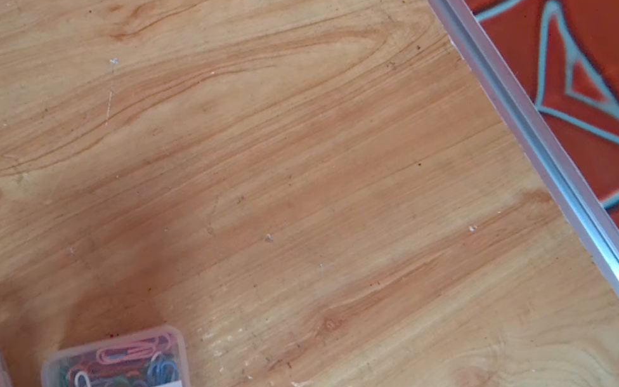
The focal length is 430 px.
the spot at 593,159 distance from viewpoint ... 35.6 centimetres
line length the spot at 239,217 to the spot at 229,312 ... 4.0 centimetres
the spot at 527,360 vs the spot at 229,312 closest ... the spot at 229,312
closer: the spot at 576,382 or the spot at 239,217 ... the spot at 239,217
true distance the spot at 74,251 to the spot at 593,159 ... 34.6 centimetres
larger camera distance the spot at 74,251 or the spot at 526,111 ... the spot at 526,111
